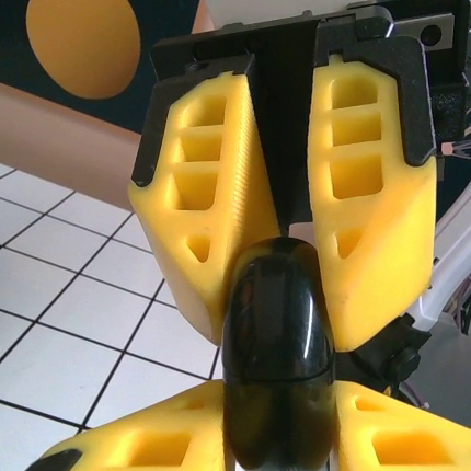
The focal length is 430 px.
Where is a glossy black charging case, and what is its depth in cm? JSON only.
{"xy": [276, 365], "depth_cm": 7.0}
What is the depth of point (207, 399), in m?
0.078
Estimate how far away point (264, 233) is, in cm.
11.1
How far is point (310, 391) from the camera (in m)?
0.071
